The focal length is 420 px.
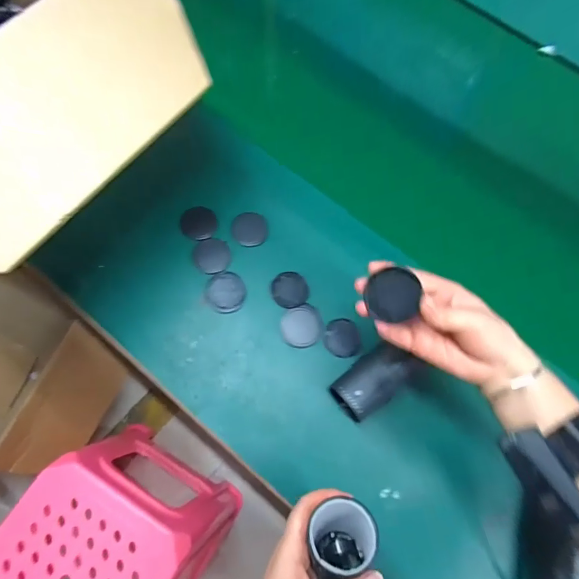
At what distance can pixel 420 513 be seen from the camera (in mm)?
485

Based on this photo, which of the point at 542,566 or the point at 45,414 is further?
the point at 45,414

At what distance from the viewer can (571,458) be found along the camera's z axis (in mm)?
317

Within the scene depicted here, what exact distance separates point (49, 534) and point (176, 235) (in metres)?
0.545

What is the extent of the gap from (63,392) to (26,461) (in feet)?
0.500

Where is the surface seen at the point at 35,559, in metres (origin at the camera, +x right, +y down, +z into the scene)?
(-0.410, 0.436, 0.672)

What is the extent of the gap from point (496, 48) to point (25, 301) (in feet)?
4.186

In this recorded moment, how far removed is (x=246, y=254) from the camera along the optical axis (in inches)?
22.86

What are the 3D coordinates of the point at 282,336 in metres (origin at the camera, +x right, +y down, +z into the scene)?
(-0.009, 0.061, 0.535)

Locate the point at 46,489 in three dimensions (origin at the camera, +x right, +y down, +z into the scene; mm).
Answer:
(-414, 340, 708)

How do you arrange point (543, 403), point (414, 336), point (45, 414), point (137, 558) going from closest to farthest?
point (543, 403), point (414, 336), point (137, 558), point (45, 414)

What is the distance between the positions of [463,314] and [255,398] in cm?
26.8

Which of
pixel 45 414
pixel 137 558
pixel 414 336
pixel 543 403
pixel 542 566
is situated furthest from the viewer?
pixel 45 414

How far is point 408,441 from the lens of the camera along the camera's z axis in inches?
19.90

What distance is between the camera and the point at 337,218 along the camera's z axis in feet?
2.017

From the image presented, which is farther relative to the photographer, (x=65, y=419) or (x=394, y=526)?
(x=65, y=419)

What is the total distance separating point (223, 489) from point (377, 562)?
711 millimetres

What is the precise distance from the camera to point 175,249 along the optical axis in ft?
1.929

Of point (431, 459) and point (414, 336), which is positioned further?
point (431, 459)

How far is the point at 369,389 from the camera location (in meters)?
0.468

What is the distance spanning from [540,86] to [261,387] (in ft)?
2.764

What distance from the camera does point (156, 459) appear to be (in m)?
1.017

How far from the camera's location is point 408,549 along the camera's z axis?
1.549 ft
